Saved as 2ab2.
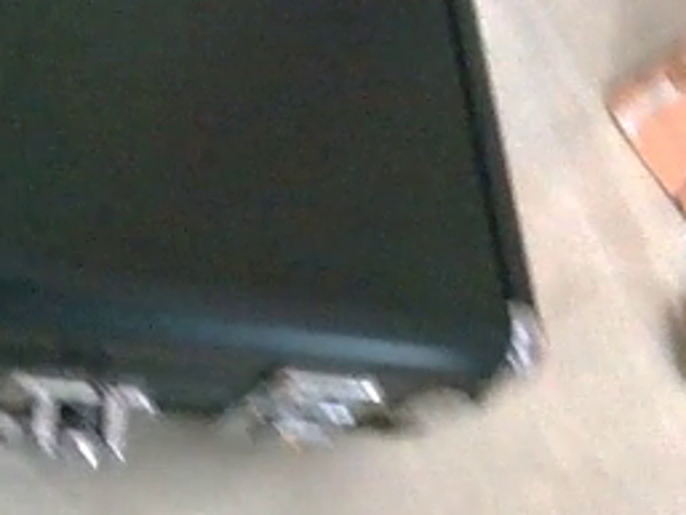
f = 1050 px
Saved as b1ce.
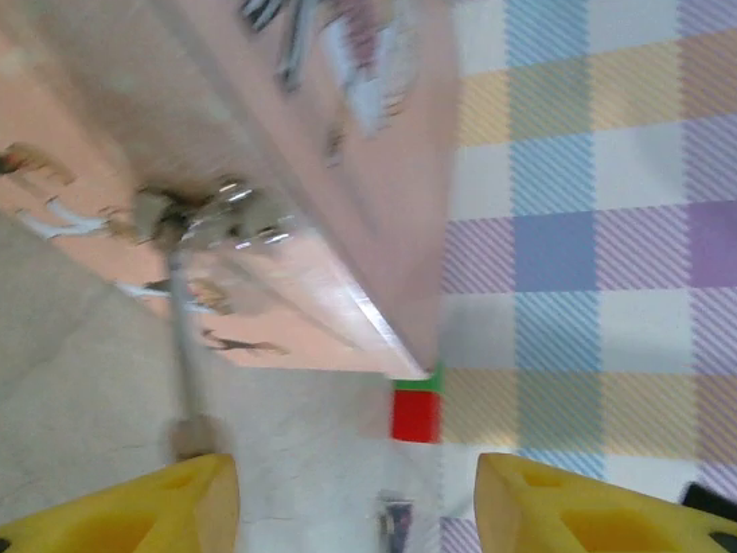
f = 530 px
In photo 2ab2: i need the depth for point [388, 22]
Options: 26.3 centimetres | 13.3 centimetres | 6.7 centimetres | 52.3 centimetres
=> 26.3 centimetres
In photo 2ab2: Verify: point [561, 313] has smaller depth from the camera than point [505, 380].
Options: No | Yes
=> No
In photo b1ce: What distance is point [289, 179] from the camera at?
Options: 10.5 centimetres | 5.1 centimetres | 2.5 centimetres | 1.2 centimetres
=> 10.5 centimetres
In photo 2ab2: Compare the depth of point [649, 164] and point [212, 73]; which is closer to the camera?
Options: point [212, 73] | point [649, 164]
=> point [212, 73]
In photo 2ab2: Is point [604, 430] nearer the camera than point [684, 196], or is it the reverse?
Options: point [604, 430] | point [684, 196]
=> point [604, 430]
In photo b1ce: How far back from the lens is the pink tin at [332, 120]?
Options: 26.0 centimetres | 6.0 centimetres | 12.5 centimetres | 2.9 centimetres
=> 12.5 centimetres
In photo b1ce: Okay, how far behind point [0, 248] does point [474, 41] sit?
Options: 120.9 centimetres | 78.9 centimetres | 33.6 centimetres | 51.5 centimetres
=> 51.5 centimetres
